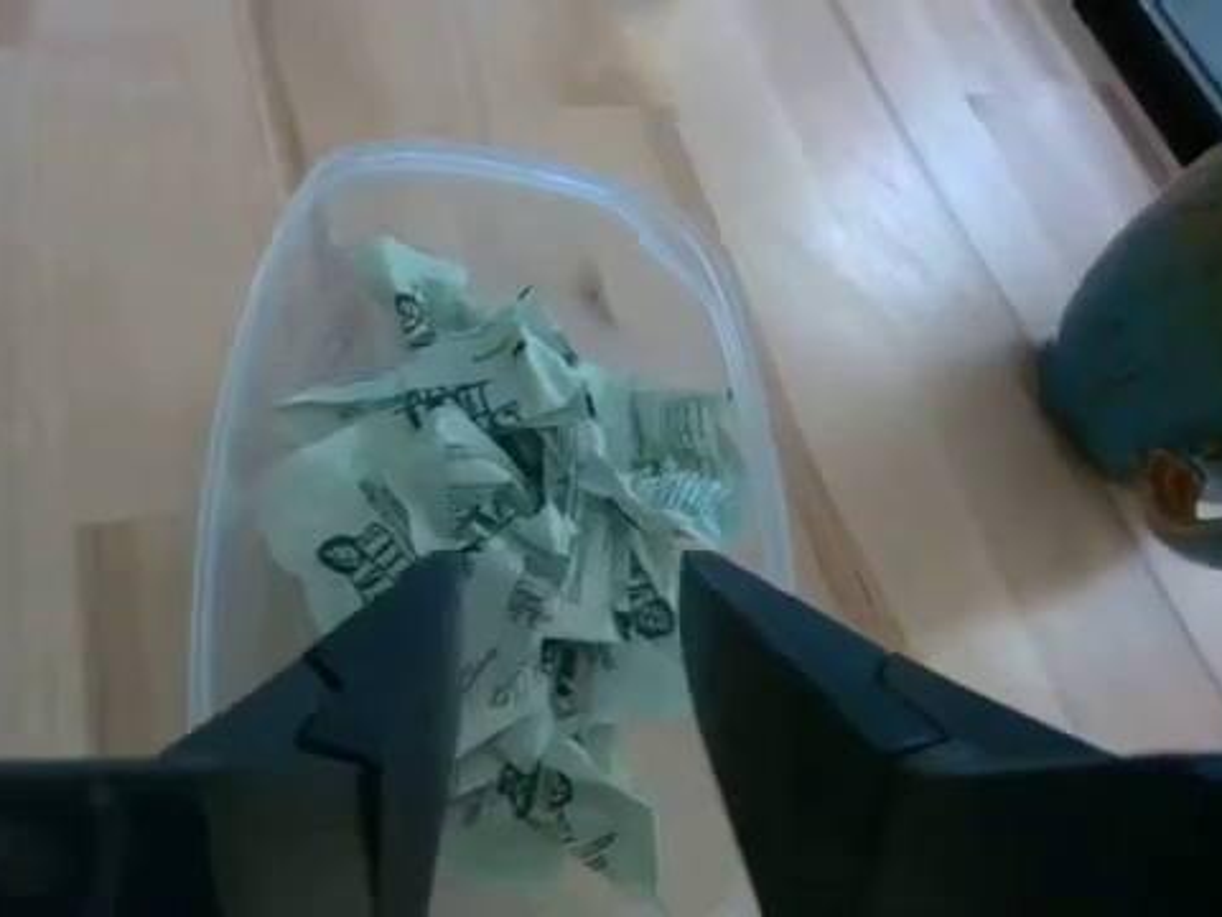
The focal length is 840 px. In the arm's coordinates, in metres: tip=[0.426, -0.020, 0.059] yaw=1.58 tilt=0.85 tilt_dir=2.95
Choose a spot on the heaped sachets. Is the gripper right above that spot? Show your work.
Heaped sachets: at (505, 520)
Spot straight below the gripper: (523, 666)
Error right in the image ≈ -0.006 m
Error up in the image ≈ 0.022 m
Image right, in the arm's axes = (cos(yaw), sin(yaw)) = (cos(1.58), sin(1.58)) = (-0.009, 1.000)
Image up, in the arm's axes = (-sin(yaw), cos(yaw)) = (-1.000, -0.009)
Move = error right × image right + error up × image up = -0.006 × (-0.009, 1.000) + 0.022 × (-1.000, -0.009) = (-0.022, -0.006) m
Goal = tip + move = (0.426, -0.020) + (-0.022, -0.006) = (0.404, -0.026) m
Distance to move = √((-0.022)² + (-0.006)²) = 0.023 m
Lined up (within 0.02 m)? 0.023 ≥ 0.02, so no
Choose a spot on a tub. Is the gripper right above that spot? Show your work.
Tub: at (250, 383)
Spot straight below the gripper: (523, 666)
Error right in the image ≈ -0.056 m
Error up in the image ≈ 0.065 m
Image right, in the arm's axes = (cos(yaw), sin(yaw)) = (cos(1.58), sin(1.58)) = (-0.009, 1.000)
Image up, in the arm's axes = (-sin(yaw), cos(yaw)) = (-1.000, -0.009)
Move = error right × image right + error up × image up = -0.056 × (-0.009, 1.000) + 0.065 × (-1.000, -0.009) = (-0.064, -0.057) m
Goal = tip + move = (0.426, -0.020) + (-0.064, -0.057) = (0.362, -0.077) m
Distance to move = √((-0.064)² + (-0.057)²) = 0.086 m
Lined up (within 0.02 m)? 0.086 ≥ 0.02, so no
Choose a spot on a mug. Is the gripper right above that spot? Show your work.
Mug: at (1205, 334)
Spot straight below the gripper: (523, 666)
Error right in the image ≈ 0.161 m
Error up in the image ≈ 0.081 m
Image right, in the arm's axes = (cos(yaw), sin(yaw)) = (cos(1.58), sin(1.58)) = (-0.009, 1.000)
Image up, in the arm's axes = (-sin(yaw), cos(yaw)) = (-1.000, -0.009)
Move = error right × image right + error up × image up = 0.161 × (-0.009, 1.000) + 0.081 × (-1.000, -0.009) = (-0.082, 0.160) m
Goal = tip + move = (0.426, -0.020) + (-0.082, 0.160) = (0.344, 0.140) m
Distance to move = √((-0.082)² + 0.160²) = 0.180 m
Lined up (within 0.02 m)? 0.180 ≥ 0.02, so no
